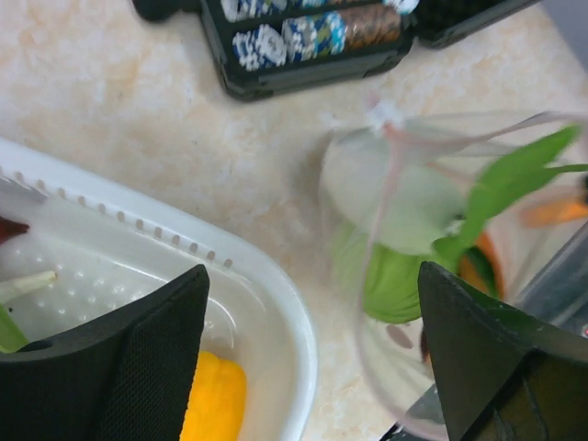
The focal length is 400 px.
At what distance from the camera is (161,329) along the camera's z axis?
0.338ft

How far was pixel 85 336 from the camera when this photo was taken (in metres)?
0.09

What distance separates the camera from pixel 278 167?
16.71 inches

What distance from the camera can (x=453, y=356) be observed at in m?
0.11

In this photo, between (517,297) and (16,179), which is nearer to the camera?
(16,179)

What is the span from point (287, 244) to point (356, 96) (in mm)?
192

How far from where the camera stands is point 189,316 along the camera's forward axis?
126 mm

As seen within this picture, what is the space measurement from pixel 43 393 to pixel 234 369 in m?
0.30

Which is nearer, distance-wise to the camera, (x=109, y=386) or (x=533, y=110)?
(x=109, y=386)

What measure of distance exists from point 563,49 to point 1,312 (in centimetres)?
72.0

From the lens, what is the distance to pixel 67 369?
6.5 cm

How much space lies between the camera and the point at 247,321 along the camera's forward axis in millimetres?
377

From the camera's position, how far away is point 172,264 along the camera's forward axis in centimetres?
37.2

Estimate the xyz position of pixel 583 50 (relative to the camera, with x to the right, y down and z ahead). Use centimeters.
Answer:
(43.2, -25.3, 56.2)

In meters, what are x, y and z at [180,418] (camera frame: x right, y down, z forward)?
(-0.033, 0.058, 0.118)

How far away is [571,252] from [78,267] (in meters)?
0.56

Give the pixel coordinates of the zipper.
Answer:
(390, 183)

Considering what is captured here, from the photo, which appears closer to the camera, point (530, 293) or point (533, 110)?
point (530, 293)
